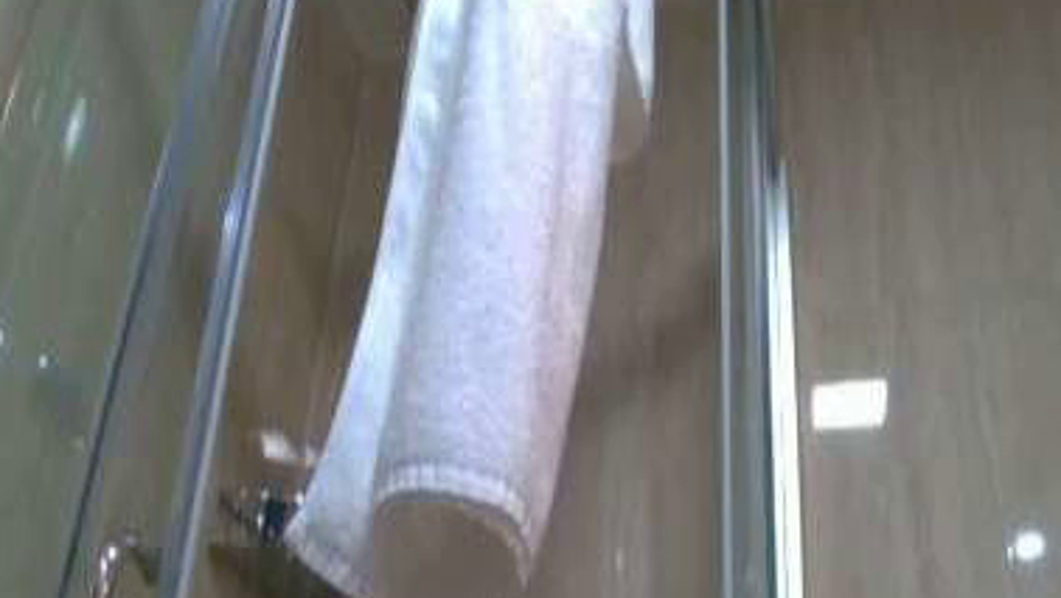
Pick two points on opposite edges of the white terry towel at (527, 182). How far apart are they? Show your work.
Actual size ~ 16.2 cm
Endpoints: (396, 152), (601, 200)
Size in the image = sqrt((601 - 396)**2 + (200 - 152)**2) = 211 px
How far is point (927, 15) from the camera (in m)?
1.67
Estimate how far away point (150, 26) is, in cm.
128.0
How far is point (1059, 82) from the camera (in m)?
1.54
